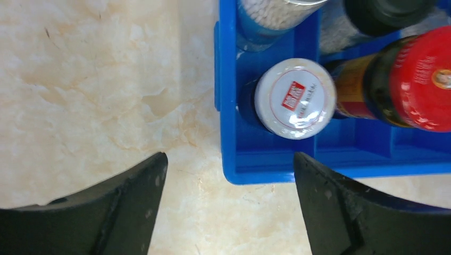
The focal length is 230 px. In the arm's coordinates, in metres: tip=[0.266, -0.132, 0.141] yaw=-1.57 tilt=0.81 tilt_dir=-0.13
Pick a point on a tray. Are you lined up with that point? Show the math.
Tray: pixel (367, 149)
Spot straight below the gripper: (223, 148)
Error right in the image: about 0.171 m
Error up in the image: about -0.013 m
Image right, in the arm's axes = (cos(yaw), sin(yaw)) = (cos(-1.57), sin(-1.57)) = (0.001, -1.000)
Image up, in the arm's axes = (-sin(yaw), cos(yaw)) = (1.000, 0.001)
Move = error right * image right + error up * image up = 0.171 * (0.001, -1.000) + (-0.013) * (1.000, 0.001) = (-0.013, -0.171) m
Target = tip + move = (0.266, -0.132) + (-0.013, -0.171) = (0.253, -0.303) m
Length of the move = sqrt((-0.013)^2 + (-0.171)^2) = 0.171 m
Lined up (within 0.02 m)? 0.171 >= 0.02, so no
